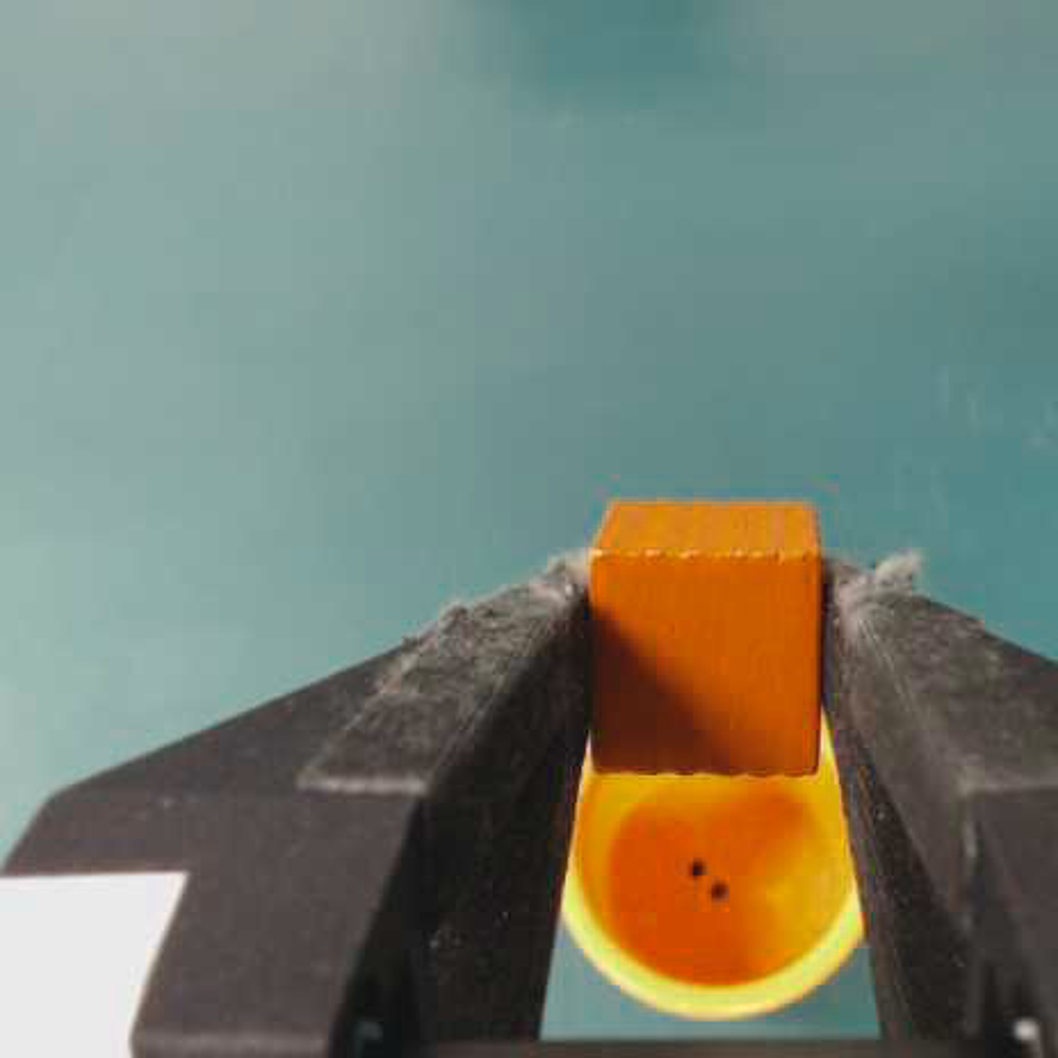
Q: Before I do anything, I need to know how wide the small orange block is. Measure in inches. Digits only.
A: 0.8
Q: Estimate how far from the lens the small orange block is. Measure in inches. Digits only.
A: 5.4
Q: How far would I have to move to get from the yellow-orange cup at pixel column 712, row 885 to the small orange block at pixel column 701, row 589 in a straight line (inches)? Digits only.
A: 7.9
